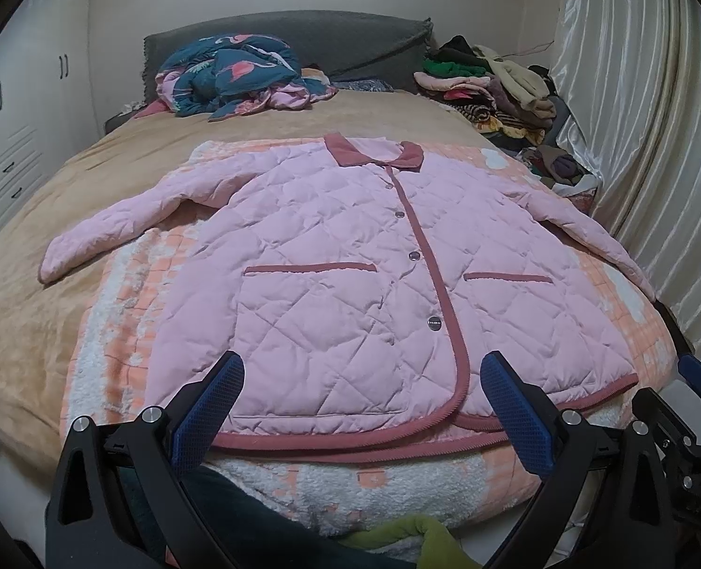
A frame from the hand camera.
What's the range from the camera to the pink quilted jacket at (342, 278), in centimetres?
It's roughly 30.0 cm from the lens.
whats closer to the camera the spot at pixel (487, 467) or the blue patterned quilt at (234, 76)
Pretty sure it's the spot at pixel (487, 467).
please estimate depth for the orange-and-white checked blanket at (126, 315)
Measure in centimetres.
The camera is 26.0 cm from the orange-and-white checked blanket at (126, 315).
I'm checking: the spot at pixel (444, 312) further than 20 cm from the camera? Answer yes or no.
Yes.
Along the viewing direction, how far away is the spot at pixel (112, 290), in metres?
About 0.292 m from the camera.
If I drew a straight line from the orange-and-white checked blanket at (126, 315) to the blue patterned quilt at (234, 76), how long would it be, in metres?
I get 1.174 m.
